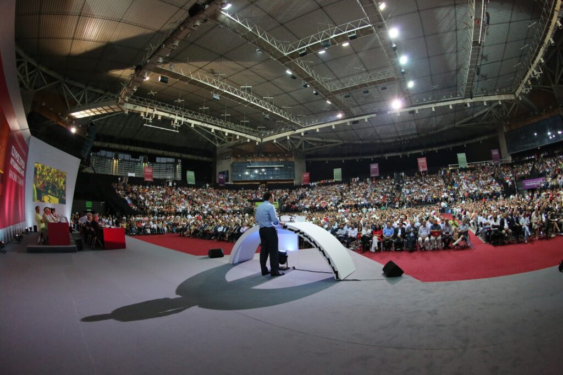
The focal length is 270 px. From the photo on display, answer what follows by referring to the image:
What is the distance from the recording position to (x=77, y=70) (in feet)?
54.5

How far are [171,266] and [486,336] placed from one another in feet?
19.0

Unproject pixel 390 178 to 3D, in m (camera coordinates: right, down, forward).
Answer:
(13.40, -1.05, 32.97)

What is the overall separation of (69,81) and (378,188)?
29631 mm

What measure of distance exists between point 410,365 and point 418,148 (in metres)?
37.1

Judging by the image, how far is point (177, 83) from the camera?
18.6 meters

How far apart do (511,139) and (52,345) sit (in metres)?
33.3

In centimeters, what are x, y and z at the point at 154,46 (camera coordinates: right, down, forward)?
(-639, -707, 1340)

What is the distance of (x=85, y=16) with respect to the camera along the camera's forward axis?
11625 mm

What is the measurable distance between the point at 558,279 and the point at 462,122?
28362mm

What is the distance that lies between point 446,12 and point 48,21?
18.1 m

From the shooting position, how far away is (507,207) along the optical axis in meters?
12.5

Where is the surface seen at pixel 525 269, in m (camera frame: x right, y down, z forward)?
(4.44, 1.49, 4.85)

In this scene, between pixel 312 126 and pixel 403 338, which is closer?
pixel 403 338

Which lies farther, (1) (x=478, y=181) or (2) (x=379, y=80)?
(1) (x=478, y=181)

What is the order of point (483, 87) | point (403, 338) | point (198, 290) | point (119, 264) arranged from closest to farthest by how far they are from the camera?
point (403, 338) < point (198, 290) < point (119, 264) < point (483, 87)

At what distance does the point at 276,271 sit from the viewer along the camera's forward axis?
5.12 m

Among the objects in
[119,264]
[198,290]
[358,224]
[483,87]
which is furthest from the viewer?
[483,87]

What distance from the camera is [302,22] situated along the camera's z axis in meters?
13.0

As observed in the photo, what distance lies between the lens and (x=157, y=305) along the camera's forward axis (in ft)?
10.9

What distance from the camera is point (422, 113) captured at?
24719 millimetres

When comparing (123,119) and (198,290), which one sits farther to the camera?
(123,119)

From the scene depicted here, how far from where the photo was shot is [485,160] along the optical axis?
96.8 ft
